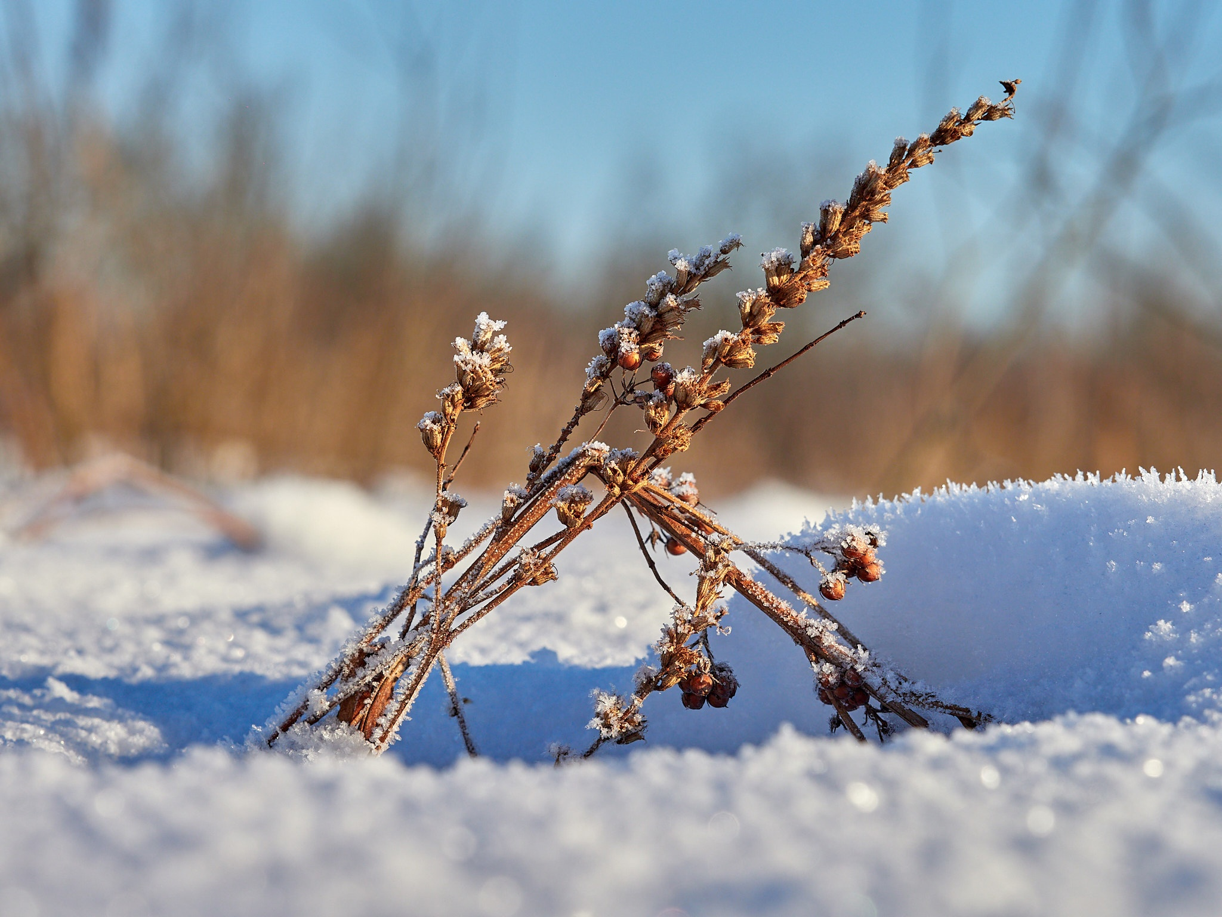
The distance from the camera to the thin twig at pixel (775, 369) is 19.4cm.
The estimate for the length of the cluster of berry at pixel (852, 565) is 1.4cm.
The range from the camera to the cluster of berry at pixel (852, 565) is 19.6cm.
